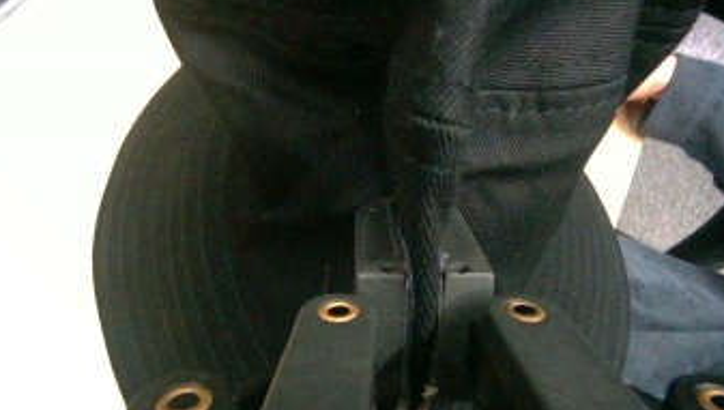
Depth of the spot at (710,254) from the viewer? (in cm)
62.9 cm
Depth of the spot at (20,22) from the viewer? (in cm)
47.5 cm
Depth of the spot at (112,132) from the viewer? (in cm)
44.2 cm
